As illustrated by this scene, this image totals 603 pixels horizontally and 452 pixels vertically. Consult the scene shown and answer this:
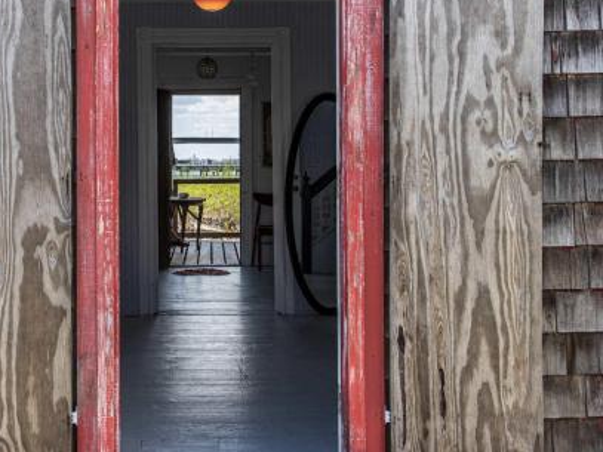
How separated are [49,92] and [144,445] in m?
1.44

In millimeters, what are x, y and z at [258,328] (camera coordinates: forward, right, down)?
(5443, -275, 626)

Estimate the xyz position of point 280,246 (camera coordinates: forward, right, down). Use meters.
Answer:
(5.88, -0.15, 0.13)

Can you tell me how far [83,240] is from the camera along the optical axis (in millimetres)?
2455

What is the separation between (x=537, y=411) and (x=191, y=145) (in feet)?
35.2

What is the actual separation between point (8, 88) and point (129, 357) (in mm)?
2459

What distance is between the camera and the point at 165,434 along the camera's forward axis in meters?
3.32

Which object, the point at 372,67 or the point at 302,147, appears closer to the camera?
the point at 372,67

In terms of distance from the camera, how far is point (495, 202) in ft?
8.42

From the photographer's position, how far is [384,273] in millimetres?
2594

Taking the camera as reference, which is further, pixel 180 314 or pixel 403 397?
pixel 180 314

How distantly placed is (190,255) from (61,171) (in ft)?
23.3

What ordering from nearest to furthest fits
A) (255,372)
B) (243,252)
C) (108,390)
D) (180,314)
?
(108,390) → (255,372) → (180,314) → (243,252)

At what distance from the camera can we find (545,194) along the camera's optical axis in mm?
2671

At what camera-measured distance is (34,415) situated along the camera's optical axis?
2429 mm

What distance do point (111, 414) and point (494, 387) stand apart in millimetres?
1099

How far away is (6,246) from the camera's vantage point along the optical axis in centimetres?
239

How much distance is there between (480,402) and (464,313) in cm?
26

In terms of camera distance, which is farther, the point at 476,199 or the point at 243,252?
the point at 243,252

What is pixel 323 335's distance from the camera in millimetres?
5260

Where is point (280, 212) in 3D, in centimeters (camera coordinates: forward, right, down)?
(588, -15, -9)

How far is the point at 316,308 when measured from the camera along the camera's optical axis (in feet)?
19.2

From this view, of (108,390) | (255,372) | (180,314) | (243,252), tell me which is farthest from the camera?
(243,252)
